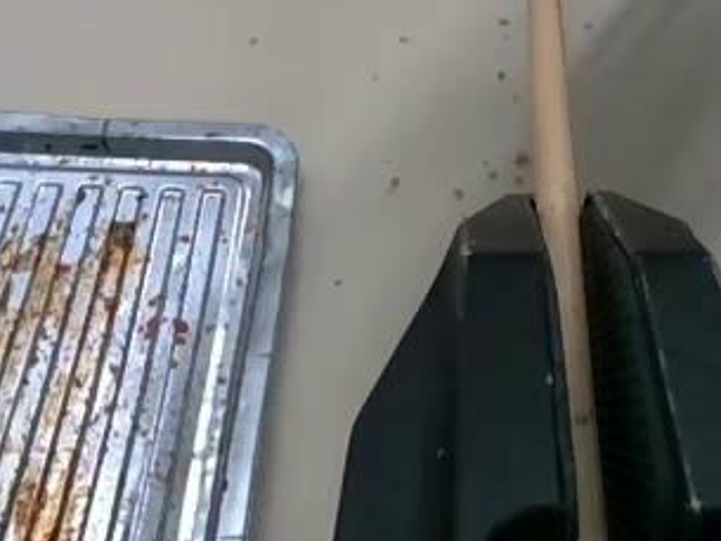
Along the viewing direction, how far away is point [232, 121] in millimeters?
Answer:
The camera is 292 millimetres from point [232, 121].
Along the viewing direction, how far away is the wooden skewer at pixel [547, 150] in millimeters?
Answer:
The camera is 103 millimetres from the wooden skewer at pixel [547, 150].
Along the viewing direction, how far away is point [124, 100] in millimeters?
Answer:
The camera is 309 millimetres from point [124, 100].
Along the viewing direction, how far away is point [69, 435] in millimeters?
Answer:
The camera is 238 millimetres from point [69, 435].
